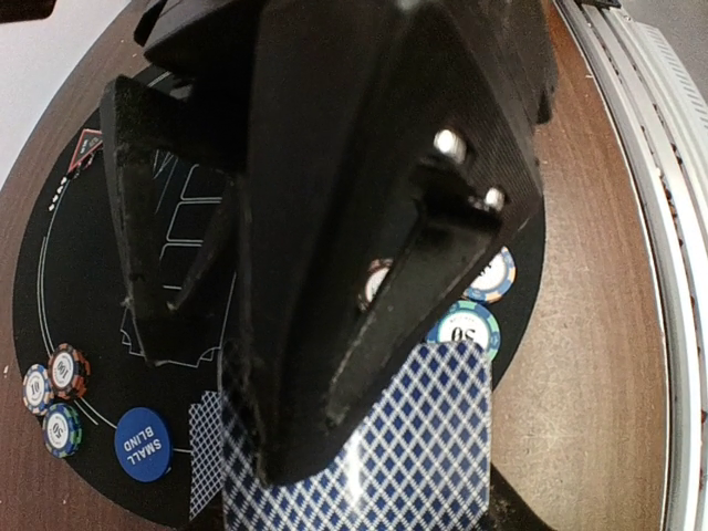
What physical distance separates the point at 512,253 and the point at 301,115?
0.204 m

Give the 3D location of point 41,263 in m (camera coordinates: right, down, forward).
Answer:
(-0.303, -0.012, 0.260)

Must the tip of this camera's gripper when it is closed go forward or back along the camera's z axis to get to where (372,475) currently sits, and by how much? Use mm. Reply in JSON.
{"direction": "back", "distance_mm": 27}

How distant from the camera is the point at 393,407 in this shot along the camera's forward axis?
71 millimetres

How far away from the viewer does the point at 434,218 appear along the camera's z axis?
2.95 inches

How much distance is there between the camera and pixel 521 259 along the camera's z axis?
0.697ft

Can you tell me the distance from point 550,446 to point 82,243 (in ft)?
1.242

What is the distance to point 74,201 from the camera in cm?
28.0

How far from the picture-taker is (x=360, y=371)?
0.222ft

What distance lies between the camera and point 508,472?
17.2 cm

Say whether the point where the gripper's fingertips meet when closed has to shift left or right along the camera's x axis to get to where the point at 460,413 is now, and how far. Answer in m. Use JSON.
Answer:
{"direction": "right", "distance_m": 0.019}

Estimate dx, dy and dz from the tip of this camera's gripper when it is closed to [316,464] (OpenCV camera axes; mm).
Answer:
(-10, -17, -28)

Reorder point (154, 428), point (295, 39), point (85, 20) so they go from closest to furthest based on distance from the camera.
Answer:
point (295, 39) → point (154, 428) → point (85, 20)

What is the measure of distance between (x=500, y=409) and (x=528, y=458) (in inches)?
1.29

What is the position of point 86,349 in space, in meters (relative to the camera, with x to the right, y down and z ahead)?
(-0.208, 0.054, 0.223)

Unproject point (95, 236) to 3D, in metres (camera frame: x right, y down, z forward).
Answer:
(-0.228, -0.035, 0.260)

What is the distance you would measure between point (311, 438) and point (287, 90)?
5.4 centimetres

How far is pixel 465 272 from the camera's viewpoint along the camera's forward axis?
0.071 meters

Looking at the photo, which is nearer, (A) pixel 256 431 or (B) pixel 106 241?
(A) pixel 256 431

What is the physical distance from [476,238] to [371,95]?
4.8 cm

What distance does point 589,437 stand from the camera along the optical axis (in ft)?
0.566

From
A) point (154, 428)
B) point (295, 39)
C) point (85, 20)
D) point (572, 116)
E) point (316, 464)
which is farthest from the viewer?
point (85, 20)

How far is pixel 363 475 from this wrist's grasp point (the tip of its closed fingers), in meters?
0.031

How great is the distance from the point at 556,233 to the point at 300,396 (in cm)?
21.9

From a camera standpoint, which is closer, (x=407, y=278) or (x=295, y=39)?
(x=295, y=39)

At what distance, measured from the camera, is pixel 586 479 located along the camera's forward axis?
16.4 cm

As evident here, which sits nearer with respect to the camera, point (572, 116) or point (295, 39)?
point (295, 39)
